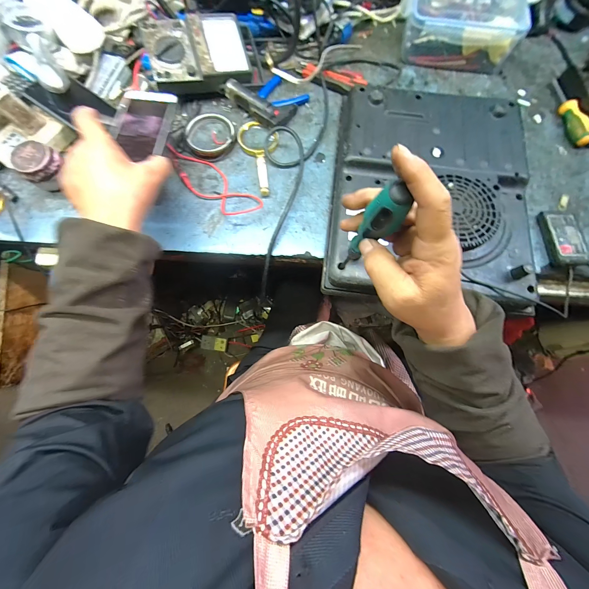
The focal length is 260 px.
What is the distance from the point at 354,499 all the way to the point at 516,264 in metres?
0.369

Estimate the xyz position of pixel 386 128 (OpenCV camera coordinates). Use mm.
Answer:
(143, -257, 407)

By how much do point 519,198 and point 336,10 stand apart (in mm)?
492

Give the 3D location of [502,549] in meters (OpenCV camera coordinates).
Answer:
(0.138, 0.169, 0.174)

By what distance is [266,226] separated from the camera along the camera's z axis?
42.3cm

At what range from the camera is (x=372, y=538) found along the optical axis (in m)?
0.169

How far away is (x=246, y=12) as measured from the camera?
0.501 meters

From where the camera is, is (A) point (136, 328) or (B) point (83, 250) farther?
(A) point (136, 328)

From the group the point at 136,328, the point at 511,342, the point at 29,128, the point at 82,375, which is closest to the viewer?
the point at 82,375

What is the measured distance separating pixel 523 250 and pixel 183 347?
112.3 centimetres

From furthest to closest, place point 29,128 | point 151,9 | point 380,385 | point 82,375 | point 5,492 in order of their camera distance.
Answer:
point 151,9 > point 29,128 > point 380,385 > point 82,375 > point 5,492

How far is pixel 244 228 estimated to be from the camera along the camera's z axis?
0.422 m

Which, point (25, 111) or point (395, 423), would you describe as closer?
point (395, 423)

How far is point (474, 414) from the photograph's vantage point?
26.7 centimetres

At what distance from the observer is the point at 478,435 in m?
0.285

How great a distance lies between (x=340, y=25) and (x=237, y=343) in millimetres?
1051

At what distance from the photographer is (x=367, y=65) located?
0.523 metres

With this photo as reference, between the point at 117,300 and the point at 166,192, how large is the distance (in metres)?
0.221

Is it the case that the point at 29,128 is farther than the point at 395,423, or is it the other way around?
the point at 29,128

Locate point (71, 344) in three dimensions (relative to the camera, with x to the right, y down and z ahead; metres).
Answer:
(-0.230, 0.052, 0.270)

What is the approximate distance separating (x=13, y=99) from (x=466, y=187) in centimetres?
67.5

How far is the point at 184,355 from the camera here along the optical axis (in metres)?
1.121

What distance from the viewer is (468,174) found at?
0.386 metres
